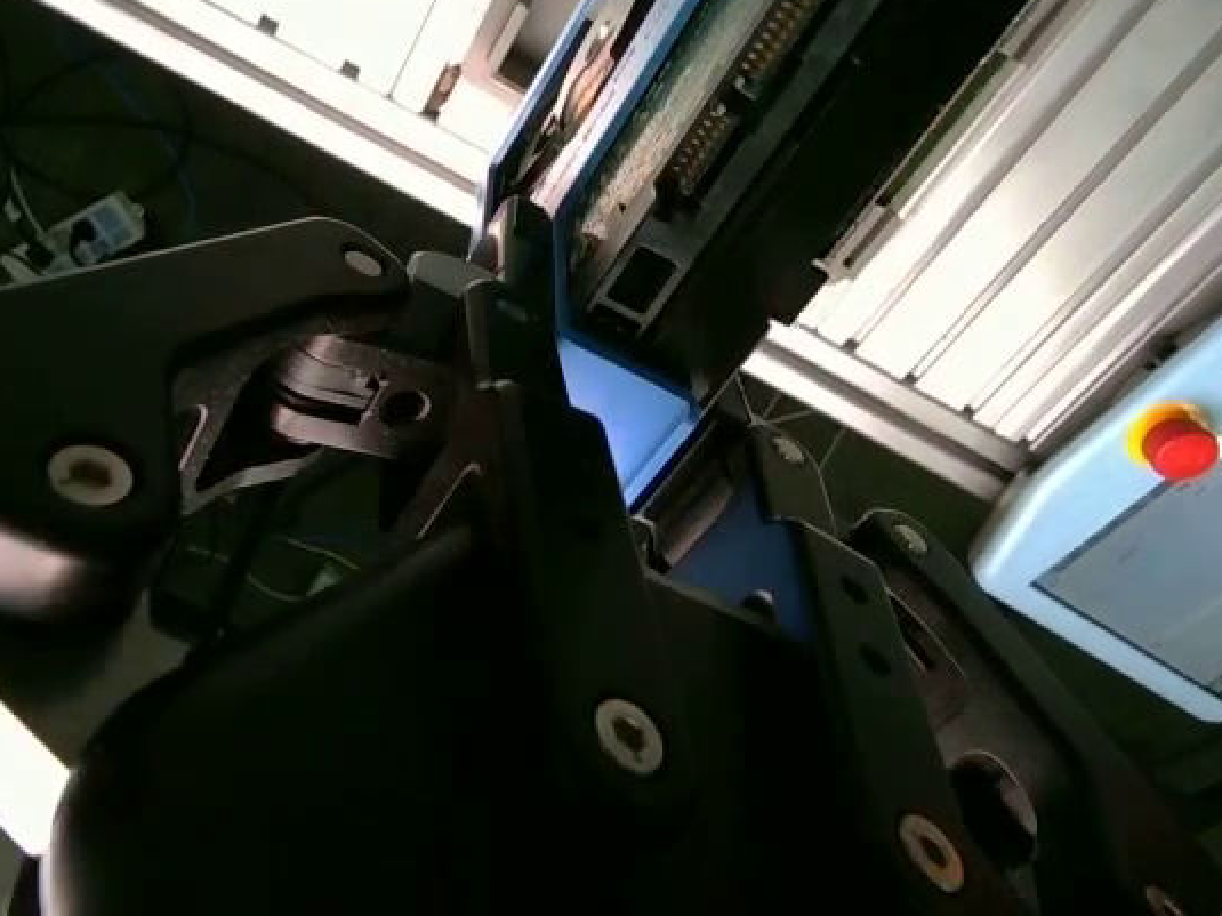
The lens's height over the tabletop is 41.0 cm.
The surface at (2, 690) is 36.9 cm above the tabletop.
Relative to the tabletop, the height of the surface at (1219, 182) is 0.0 cm.
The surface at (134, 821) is 37.9 cm above the tabletop.
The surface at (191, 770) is 37.5 cm above the tabletop.
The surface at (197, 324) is 33.4 cm above the tabletop.
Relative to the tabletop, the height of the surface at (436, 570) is 34.9 cm.
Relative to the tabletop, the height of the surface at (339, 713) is 36.7 cm.
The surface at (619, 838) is 37.3 cm above the tabletop.
